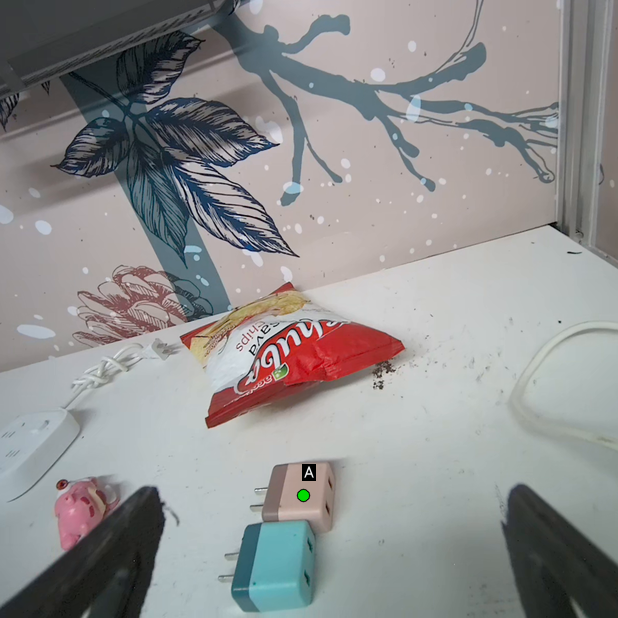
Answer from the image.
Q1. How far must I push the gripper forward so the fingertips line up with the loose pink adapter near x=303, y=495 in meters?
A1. Roughly 0.102 m ahead of the tips.

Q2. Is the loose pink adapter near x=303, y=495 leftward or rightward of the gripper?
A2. Left.

